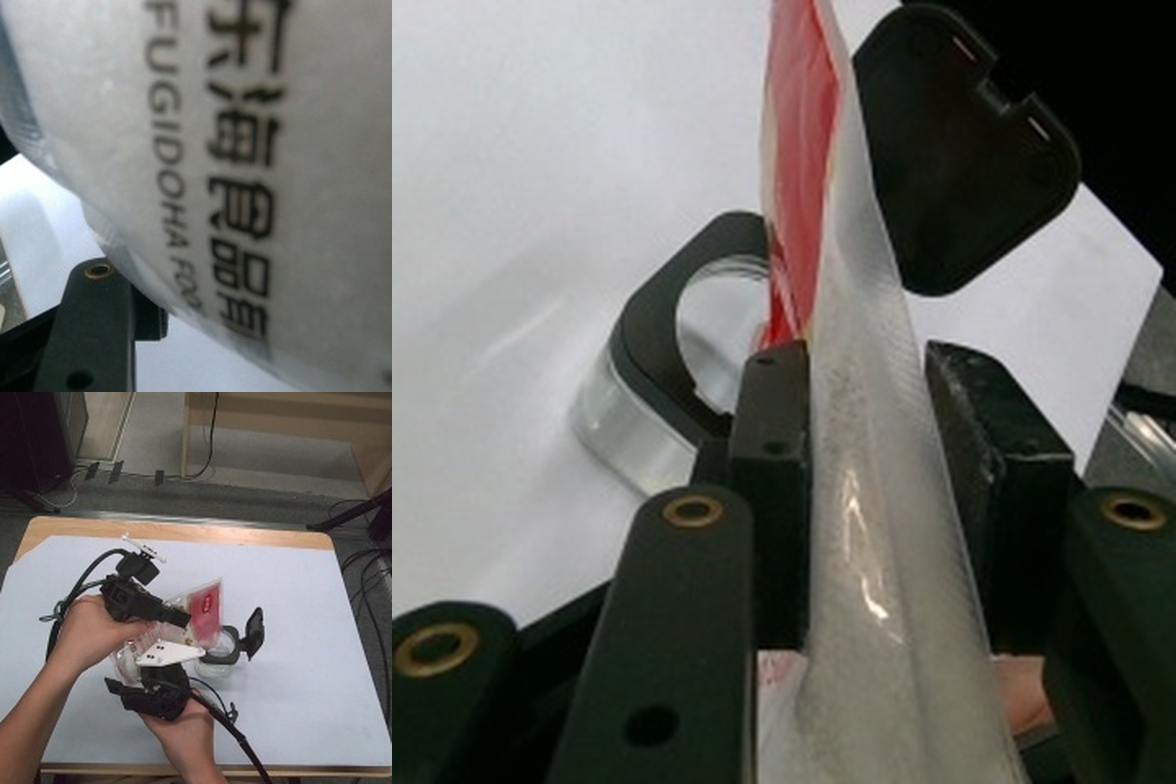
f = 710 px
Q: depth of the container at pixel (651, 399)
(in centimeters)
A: 20.5 centimetres
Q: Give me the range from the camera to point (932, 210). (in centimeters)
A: 20.8 centimetres
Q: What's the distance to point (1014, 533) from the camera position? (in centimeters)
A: 7.9 centimetres
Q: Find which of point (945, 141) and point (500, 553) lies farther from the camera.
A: point (500, 553)
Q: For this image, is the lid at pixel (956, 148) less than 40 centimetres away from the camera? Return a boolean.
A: true
